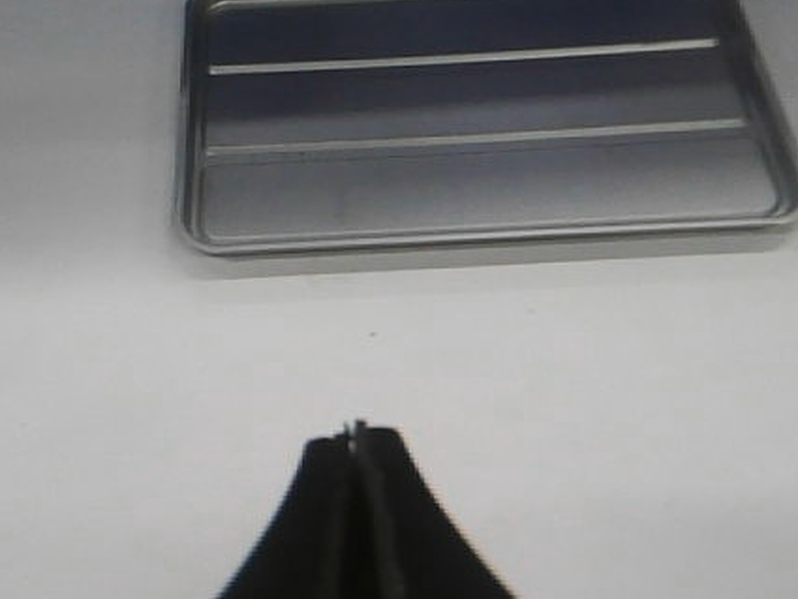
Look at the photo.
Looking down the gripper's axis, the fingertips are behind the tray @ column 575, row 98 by 277 millimeters.
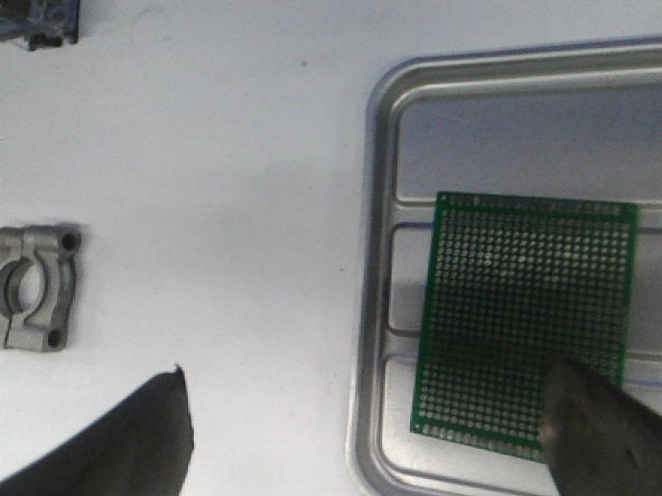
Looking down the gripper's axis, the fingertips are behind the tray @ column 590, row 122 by 77 millimeters.
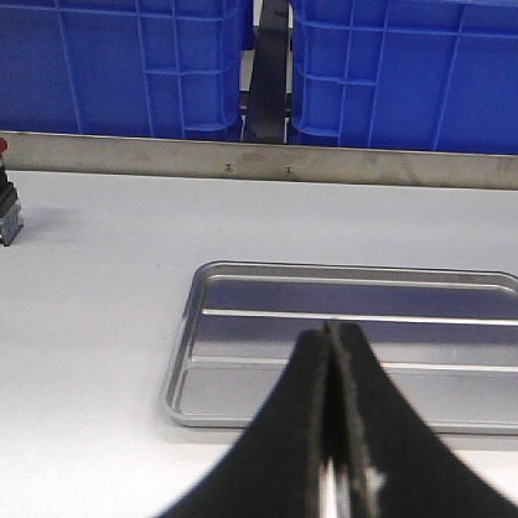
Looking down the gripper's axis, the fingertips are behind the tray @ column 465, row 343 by 237 millimeters.
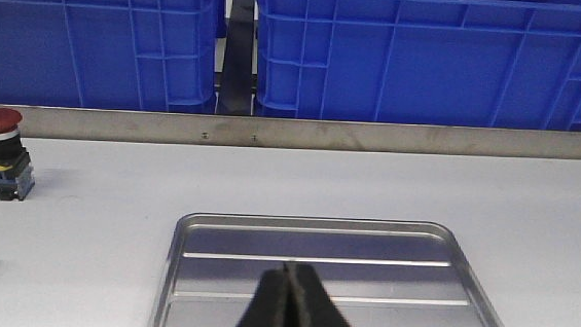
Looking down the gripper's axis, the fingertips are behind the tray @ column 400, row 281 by 238 millimeters.
